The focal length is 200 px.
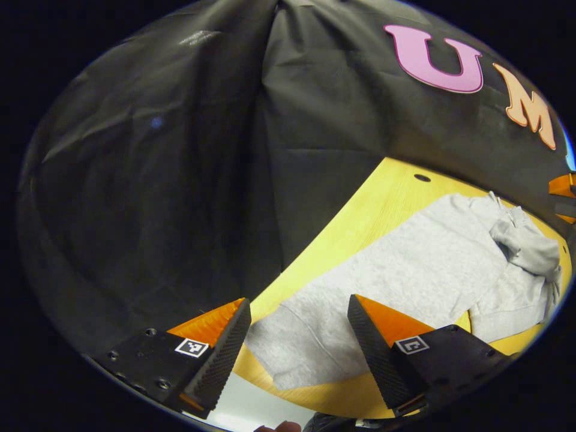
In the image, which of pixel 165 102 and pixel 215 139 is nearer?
pixel 165 102

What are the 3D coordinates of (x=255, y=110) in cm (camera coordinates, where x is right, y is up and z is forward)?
(-10.4, 36.7, 50.0)

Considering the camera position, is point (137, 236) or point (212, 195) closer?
point (137, 236)

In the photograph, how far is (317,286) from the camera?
7.35 inches

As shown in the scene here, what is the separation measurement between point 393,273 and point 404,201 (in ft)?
0.711

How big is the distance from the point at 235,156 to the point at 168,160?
0.215m

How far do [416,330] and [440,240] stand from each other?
238 millimetres

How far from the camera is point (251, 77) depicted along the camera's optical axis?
41.4 cm

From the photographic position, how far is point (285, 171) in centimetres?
67.9

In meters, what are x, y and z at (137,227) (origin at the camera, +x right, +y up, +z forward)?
(-0.283, -0.023, 0.279)

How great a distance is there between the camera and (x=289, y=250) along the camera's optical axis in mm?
945

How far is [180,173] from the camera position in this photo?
333 mm

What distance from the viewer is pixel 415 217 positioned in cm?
28.9

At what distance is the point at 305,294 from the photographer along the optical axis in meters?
0.177

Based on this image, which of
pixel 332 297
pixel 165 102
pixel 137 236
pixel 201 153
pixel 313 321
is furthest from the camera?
pixel 201 153

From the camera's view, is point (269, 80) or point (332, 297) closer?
point (332, 297)

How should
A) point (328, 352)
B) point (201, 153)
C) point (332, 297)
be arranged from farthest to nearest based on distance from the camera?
point (201, 153) → point (332, 297) → point (328, 352)

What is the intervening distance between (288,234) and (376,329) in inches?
31.21

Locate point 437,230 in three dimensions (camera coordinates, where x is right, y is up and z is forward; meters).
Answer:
(0.253, -0.027, 0.255)

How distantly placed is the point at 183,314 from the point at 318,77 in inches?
36.67

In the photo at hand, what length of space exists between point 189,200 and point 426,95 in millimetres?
747

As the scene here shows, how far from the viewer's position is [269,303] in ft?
0.590

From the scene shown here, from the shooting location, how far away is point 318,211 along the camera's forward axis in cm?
76.3
